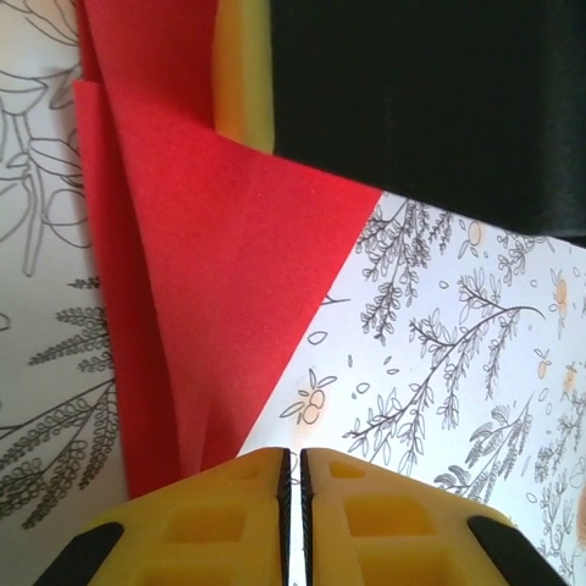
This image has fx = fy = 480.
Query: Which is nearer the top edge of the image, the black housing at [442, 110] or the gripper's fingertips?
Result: the black housing at [442, 110]
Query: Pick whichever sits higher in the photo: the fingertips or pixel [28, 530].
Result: the fingertips
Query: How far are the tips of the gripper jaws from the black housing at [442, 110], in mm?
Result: 70 mm
